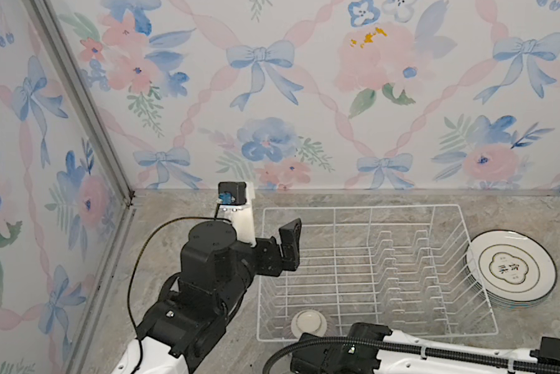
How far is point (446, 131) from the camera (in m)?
1.121
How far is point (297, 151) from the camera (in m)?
1.170
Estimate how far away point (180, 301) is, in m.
0.580
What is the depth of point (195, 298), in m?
0.564
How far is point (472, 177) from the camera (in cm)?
124.1
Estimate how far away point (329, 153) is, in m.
1.179
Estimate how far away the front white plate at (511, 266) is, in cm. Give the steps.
True size ≈ 19.4 cm
Opposite edges: (468, 266), (554, 266)
Apparent size = 554 - 468 = 86 px
Focal length ≈ 460 px
Distance from the camera = focal length × true size / apparent size = 460 × 19.4 / 86 = 103.8 cm
